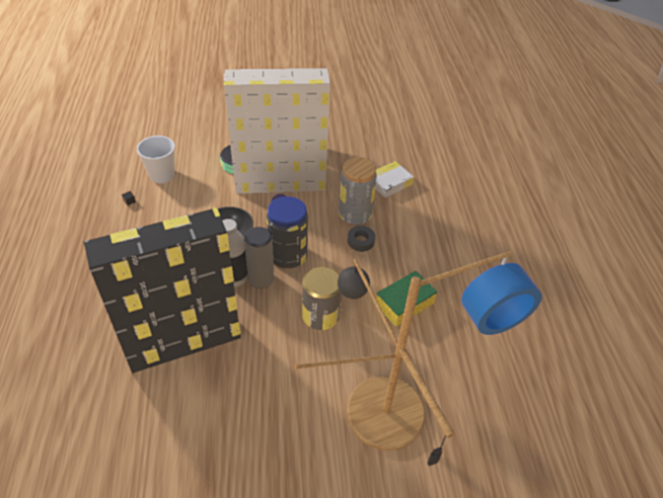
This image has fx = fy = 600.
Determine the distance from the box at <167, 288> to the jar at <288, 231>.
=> 29.4 centimetres.
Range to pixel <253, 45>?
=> 185.4 centimetres.
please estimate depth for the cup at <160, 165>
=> 136.8 centimetres.
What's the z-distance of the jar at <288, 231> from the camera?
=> 116.6 centimetres.
